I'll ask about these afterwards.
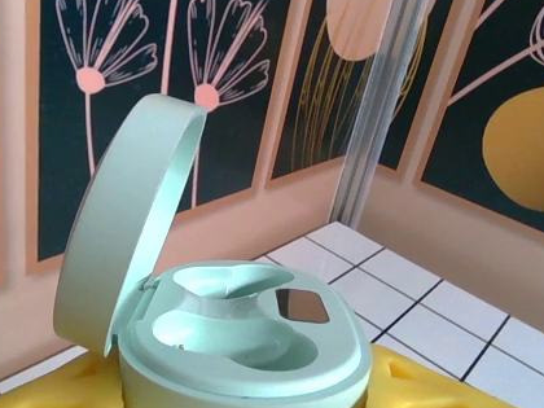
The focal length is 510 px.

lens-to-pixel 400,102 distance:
84 cm
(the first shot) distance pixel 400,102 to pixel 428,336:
37 cm
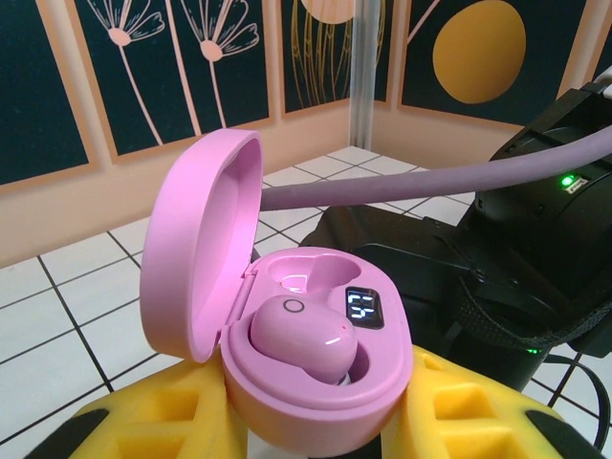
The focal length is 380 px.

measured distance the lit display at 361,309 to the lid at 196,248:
5 cm
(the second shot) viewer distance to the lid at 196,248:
5 cm
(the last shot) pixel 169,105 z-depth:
62 cm
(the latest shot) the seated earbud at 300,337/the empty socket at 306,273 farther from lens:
the empty socket
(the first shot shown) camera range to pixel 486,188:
79 cm
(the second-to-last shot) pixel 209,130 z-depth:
56 cm
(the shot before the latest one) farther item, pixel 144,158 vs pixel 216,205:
pixel 216,205
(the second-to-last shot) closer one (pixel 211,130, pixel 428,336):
pixel 211,130
